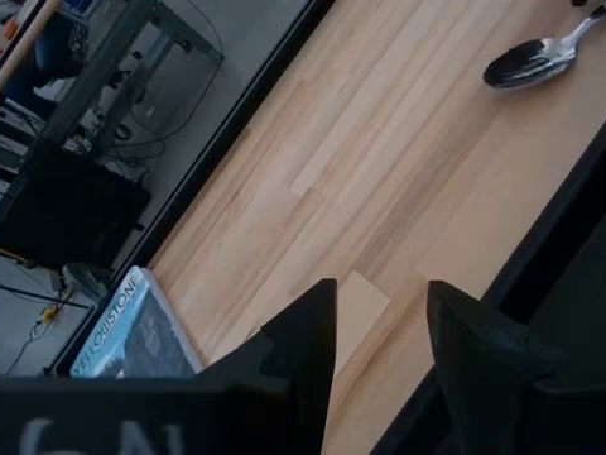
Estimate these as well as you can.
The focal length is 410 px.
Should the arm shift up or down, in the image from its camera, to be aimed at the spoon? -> up
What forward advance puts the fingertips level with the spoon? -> 19.8cm
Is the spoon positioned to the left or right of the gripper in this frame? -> right
